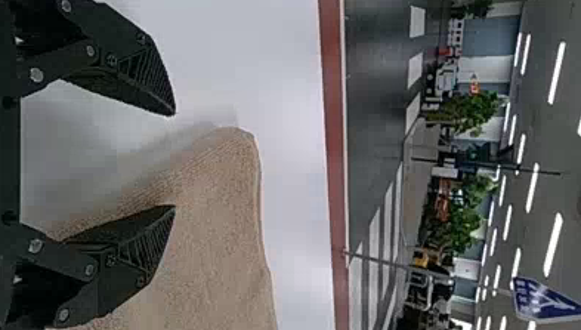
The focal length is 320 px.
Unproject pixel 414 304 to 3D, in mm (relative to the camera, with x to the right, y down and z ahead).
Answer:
(3215, 3602, 8320)

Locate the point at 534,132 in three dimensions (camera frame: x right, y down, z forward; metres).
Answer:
(6.059, -0.810, 7.902)

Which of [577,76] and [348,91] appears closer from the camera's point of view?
[348,91]

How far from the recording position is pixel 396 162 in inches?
234.88

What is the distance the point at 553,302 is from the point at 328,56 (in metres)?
2.715

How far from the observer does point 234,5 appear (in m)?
0.292

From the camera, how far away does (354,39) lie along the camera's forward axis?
3.216 metres

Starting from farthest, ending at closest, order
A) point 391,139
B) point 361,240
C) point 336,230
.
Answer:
point 391,139
point 361,240
point 336,230

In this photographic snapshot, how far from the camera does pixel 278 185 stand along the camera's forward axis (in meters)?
0.396

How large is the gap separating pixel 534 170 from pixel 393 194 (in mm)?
3810

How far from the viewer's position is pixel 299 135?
42.7cm

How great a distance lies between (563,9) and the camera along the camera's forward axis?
266.00 inches

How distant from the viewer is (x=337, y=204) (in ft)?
10.853

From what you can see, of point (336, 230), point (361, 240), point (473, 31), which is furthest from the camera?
point (473, 31)

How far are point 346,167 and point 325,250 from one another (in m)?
2.931

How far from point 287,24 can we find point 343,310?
397.1cm

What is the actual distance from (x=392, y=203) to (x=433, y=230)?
5.378 m

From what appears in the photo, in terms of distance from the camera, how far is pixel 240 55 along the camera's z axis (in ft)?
1.017

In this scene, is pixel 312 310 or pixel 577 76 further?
pixel 577 76

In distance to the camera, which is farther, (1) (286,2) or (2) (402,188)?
(2) (402,188)

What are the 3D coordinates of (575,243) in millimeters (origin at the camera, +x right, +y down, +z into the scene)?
(4255, 1169, 4778)

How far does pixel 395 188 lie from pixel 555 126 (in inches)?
139.19

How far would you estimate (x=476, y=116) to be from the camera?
808.2cm
